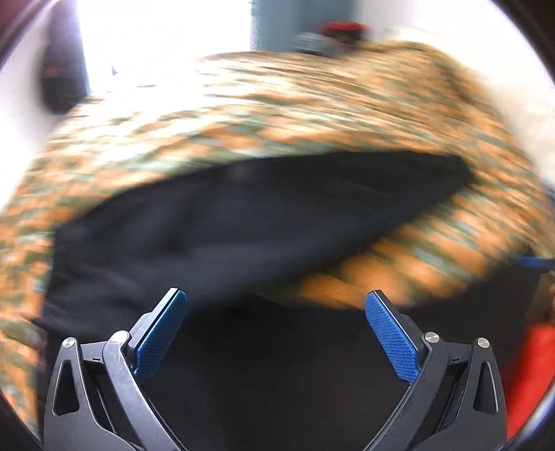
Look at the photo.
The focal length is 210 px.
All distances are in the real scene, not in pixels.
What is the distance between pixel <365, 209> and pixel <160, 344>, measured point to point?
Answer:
~25.6 cm
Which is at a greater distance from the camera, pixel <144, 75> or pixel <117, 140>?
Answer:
pixel <144, 75>
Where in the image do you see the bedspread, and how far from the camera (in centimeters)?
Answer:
<312, 104>, 50.7 cm
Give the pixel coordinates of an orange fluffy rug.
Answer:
not in this picture
